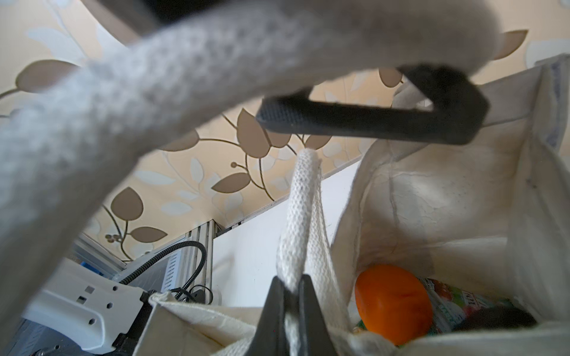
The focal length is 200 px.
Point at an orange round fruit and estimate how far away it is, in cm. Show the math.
Pixel: (392, 299)
Edge pixels: (361, 317), (424, 288)
Span in pixels = sqrt((424 - 361)^2 + (317 - 288)^2) = 69 px
Real span ≈ 7.6 cm
Distance = focal length * real span / span in pixels = 200 * 7.6 / 69 = 22.0 cm
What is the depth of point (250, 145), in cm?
54.9
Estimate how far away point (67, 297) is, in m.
0.22
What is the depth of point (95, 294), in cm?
24.3
